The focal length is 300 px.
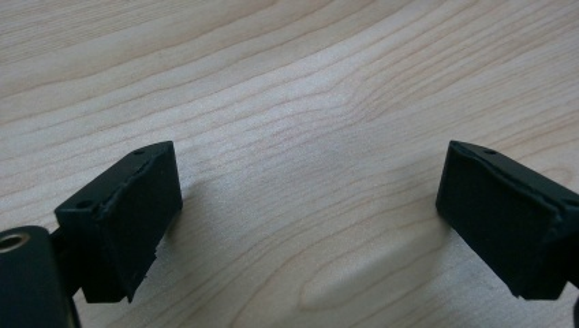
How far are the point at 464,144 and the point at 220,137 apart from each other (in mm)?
81

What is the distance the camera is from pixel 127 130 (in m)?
0.113

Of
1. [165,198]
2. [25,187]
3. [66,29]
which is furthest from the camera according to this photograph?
[66,29]

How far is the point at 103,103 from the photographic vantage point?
4.60 inches

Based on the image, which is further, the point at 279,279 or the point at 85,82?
the point at 85,82

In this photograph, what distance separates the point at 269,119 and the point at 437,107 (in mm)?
68

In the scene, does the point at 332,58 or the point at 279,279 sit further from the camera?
the point at 332,58

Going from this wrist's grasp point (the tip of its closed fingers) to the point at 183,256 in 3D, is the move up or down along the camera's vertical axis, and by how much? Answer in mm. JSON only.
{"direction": "down", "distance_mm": 28}

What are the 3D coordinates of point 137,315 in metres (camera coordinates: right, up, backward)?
(-0.046, -0.046, -0.089)

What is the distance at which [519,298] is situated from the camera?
0.303 ft

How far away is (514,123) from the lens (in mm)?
117

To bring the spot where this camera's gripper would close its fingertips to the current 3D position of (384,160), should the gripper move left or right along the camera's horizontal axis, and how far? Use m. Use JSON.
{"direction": "right", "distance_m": 0.025}

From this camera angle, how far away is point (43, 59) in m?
0.124

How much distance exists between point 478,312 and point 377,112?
7.5 cm

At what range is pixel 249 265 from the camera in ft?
0.313

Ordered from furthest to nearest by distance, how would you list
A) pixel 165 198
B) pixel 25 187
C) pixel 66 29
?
pixel 66 29 → pixel 25 187 → pixel 165 198

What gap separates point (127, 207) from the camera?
0.067 meters

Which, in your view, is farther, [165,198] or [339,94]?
[339,94]

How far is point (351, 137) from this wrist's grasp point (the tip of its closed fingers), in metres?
0.019

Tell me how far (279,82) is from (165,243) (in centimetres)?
7.5

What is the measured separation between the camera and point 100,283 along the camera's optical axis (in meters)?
0.065

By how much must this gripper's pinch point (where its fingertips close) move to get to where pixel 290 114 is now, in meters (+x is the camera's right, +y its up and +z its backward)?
(-0.010, 0.022, -0.005)

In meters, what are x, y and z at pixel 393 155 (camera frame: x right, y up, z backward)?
(0.039, 0.003, -0.111)

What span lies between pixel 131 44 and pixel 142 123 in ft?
0.135

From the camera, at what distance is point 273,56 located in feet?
0.418

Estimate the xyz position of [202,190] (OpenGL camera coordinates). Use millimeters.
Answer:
(-31, -9, -105)
